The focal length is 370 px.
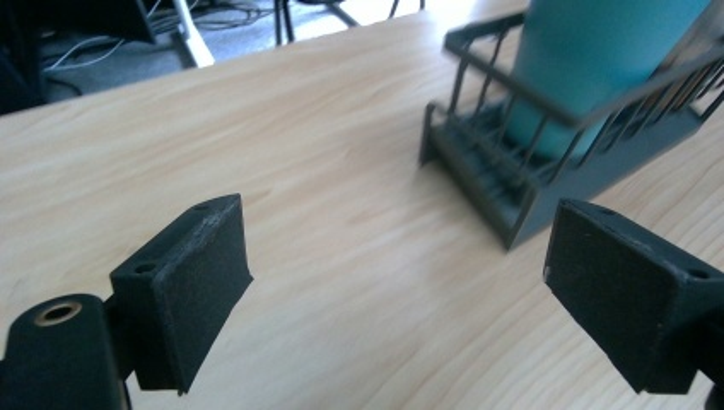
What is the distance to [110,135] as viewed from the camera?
304 millimetres

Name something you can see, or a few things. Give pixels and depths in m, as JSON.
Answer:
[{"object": "rack", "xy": [502, 187], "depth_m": 0.240}]

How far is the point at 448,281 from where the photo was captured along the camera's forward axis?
0.22 m

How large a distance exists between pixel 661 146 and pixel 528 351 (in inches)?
8.19

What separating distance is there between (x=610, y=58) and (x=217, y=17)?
1986 millimetres

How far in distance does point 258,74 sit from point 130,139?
13.3 centimetres

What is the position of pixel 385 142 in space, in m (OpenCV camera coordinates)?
(0.019, -0.051, 0.303)

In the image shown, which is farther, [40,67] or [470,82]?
[40,67]

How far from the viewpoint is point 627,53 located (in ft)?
0.55

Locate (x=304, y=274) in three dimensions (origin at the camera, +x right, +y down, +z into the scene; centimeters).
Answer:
(-3.5, 4.1, 22.4)

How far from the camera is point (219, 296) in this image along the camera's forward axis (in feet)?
0.28

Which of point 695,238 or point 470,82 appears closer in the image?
point 695,238

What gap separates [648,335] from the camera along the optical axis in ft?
0.23

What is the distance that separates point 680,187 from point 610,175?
0.07 metres

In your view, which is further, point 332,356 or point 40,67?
point 40,67

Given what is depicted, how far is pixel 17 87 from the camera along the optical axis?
3.616 feet

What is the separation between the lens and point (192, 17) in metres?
1.77

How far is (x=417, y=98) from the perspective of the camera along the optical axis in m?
0.34
